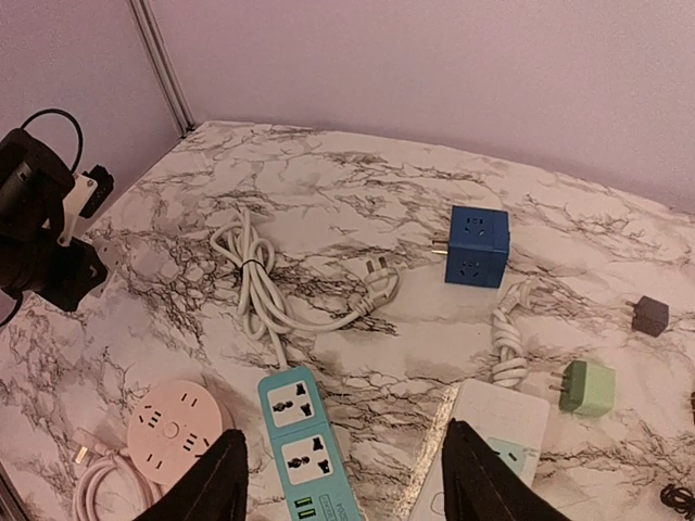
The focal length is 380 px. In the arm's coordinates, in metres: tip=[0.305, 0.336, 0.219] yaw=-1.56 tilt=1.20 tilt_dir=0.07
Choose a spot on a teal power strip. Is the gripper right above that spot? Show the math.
Teal power strip: at (317, 488)
Going straight down, the gripper lands at: (384, 504)
Gap right in the picture ≈ -0.046 m
Gap up in the picture ≈ 0.011 m
Picture right, in the arm's axes = (cos(yaw), sin(yaw)) = (cos(-1.56), sin(-1.56)) = (0.011, -1.000)
Picture up, in the arm's axes = (-sin(yaw), cos(yaw)) = (1.000, 0.011)
Move = gap right · picture right + gap up · picture up = -0.046 · (0.011, -1.000) + 0.011 · (1.000, 0.011) = (0.010, 0.046) m
Goal = tip + move = (0.305, 0.336) + (0.010, 0.046) = (0.315, 0.382) m
Distance to move = √(0.010² + 0.046²) = 0.047 m
Lined up (within 0.02 m)? 0.047 ≥ 0.02, so no
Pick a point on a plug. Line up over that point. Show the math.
Plug: at (588, 391)
Going straight down, the gripper lands at: (384, 504)
Gap right in the picture ≈ 0.179 m
Gap up in the picture ≈ 0.059 m
Picture right, in the arm's axes = (cos(yaw), sin(yaw)) = (cos(-1.56), sin(-1.56)) = (0.011, -1.000)
Picture up, in the arm's axes = (-sin(yaw), cos(yaw)) = (1.000, 0.011)
Move = gap right · picture right + gap up · picture up = 0.179 · (0.011, -1.000) + 0.059 · (1.000, 0.011) = (0.061, -0.178) m
Goal = tip + move = (0.305, 0.336) + (0.061, -0.178) = (0.366, 0.158) m
Distance to move = √(0.061² + (-0.178)²) = 0.188 m
Lined up already (within 0.02 m)? 0.188 ≥ 0.02, so no
